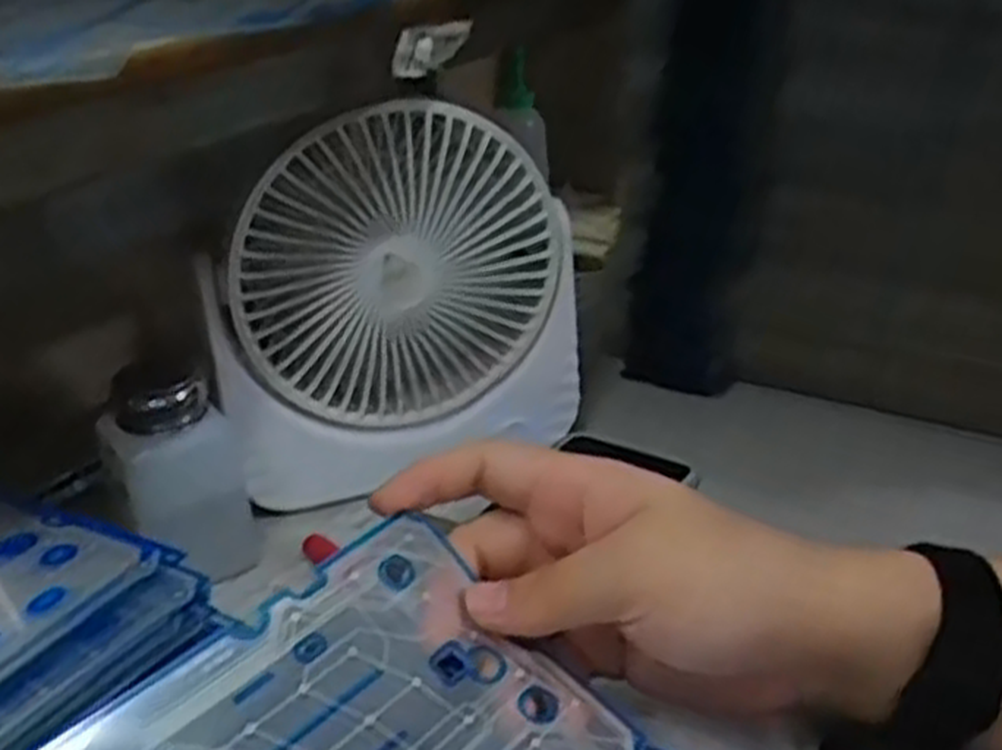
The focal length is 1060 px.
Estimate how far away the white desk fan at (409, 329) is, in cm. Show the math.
Edge pixels: (209, 345), (571, 242)
True size ≈ 18.9 cm
Apparent size = √((571 − 209)² + (345 − 242)²) = 376 px
Distance from the camera = focal length × true size / apparent size = 1060 × 18.9 / 376 = 53.3 cm
